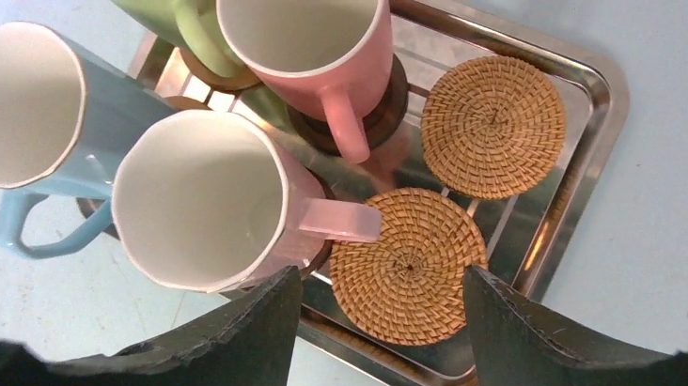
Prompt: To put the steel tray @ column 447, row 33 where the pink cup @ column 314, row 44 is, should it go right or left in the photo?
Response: Left.

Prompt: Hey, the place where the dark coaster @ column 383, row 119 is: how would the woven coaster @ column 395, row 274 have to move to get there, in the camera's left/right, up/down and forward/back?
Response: Left: 0.8 centimeters / up: 10.8 centimeters / forward: 0.7 centimeters.

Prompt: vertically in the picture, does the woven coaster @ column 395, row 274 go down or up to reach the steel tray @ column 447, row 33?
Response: Up.

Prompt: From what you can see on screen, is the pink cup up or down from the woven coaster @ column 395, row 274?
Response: Up.

